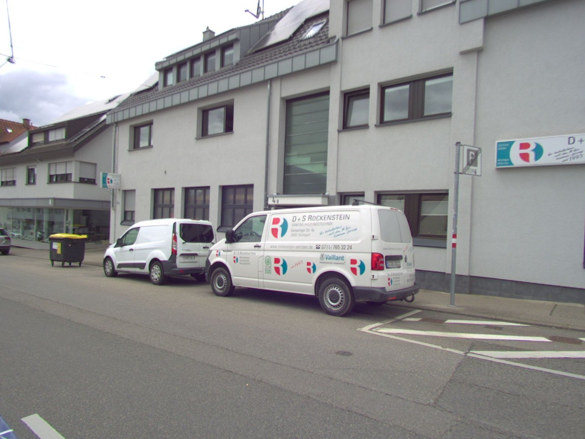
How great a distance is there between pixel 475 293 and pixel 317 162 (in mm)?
5890

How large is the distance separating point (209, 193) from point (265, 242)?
775 cm

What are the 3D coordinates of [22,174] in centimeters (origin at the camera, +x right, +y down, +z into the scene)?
(-2096, -339, 2701)

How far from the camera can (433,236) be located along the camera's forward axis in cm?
982

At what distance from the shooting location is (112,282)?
34.8ft

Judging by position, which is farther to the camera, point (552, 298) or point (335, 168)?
point (335, 168)

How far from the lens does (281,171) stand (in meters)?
12.8

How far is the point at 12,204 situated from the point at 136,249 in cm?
2136

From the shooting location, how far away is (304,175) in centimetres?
1232

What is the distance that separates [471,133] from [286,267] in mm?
5675

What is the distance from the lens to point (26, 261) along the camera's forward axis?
1850 cm

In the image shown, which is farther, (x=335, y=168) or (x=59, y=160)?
(x=59, y=160)

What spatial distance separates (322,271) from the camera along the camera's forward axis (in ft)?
21.7

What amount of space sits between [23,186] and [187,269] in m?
25.2

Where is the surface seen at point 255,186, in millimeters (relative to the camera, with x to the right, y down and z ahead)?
(-1355, -1159, 13169)

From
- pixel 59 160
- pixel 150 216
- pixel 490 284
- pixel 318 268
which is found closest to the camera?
pixel 318 268

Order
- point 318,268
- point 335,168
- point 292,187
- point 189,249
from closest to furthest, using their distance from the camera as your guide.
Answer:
point 318,268
point 189,249
point 335,168
point 292,187

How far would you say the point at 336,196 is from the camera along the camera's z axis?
36.9ft

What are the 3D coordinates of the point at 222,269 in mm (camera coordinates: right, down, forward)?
(-1681, 1175, 8676)

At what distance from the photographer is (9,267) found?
565 inches

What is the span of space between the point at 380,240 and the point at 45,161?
27436mm

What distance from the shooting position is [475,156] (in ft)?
25.6

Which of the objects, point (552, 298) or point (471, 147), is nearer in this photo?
point (552, 298)
